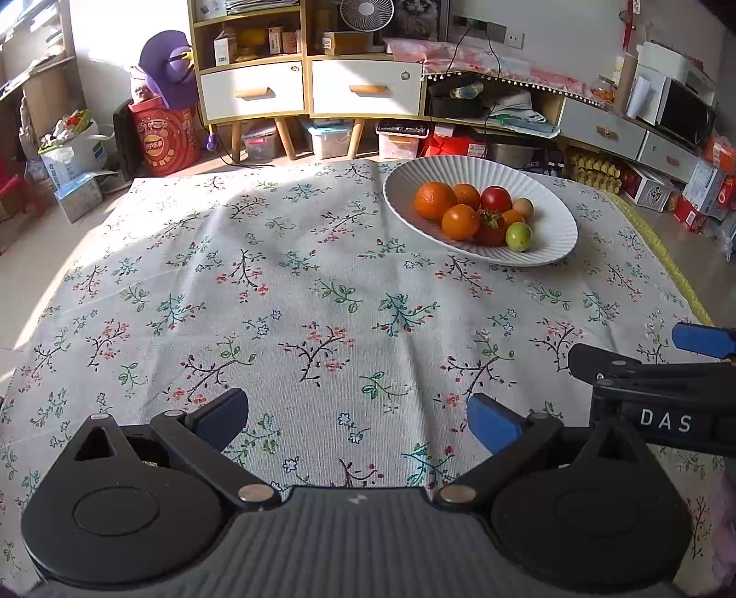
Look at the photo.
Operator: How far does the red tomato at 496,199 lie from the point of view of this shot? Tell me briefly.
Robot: Looks like 13.0 inches.
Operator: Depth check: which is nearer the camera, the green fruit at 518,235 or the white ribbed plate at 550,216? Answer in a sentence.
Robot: The green fruit is nearer.
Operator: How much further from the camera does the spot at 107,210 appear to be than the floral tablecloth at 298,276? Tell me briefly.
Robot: Something like 28.4 inches.
